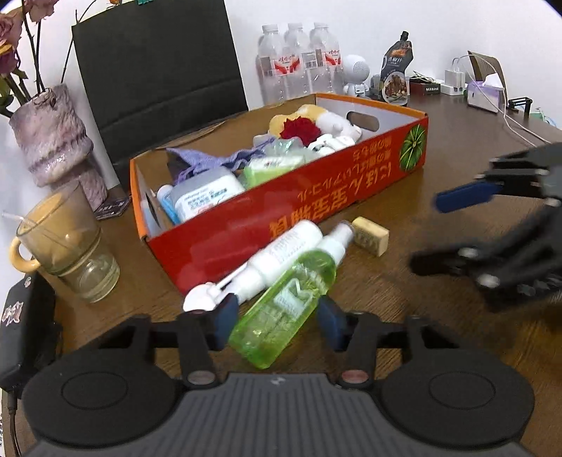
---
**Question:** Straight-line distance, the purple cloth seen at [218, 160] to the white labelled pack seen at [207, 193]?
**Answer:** 2.1 inches

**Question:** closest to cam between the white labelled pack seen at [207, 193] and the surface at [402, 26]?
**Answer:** the white labelled pack seen at [207, 193]

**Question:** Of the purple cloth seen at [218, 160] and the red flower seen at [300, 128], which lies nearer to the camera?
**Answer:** the purple cloth

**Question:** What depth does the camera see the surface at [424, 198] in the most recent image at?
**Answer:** 9.8 inches

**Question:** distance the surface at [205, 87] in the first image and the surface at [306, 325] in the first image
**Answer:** 15.2 inches

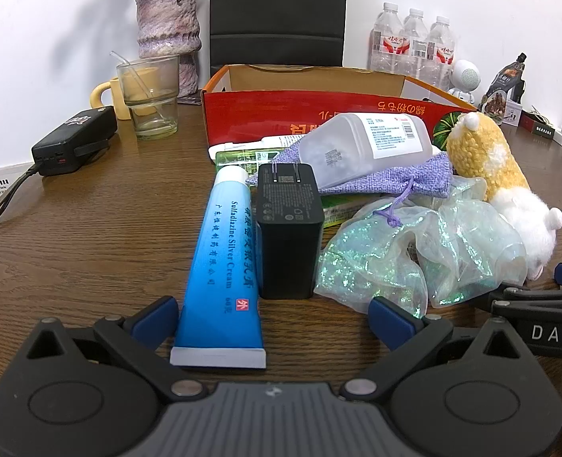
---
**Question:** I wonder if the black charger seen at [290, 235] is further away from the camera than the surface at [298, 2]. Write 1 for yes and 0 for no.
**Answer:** 0

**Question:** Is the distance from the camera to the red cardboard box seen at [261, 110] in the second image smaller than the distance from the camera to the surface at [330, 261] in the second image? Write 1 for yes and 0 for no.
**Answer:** 0

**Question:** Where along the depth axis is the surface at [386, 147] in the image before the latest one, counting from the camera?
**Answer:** 9.2 inches

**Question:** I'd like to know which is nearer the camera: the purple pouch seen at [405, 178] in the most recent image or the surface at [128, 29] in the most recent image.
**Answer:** the purple pouch seen at [405, 178] in the most recent image

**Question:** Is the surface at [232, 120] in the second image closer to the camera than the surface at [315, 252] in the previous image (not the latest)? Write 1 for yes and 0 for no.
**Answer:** 0

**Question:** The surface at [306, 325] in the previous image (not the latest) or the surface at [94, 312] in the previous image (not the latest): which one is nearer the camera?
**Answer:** the surface at [306, 325] in the previous image (not the latest)

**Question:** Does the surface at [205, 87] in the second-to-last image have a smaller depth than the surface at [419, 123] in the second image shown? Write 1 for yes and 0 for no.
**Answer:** 0

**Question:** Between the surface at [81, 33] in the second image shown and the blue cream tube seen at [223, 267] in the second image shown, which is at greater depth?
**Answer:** the surface at [81, 33] in the second image shown

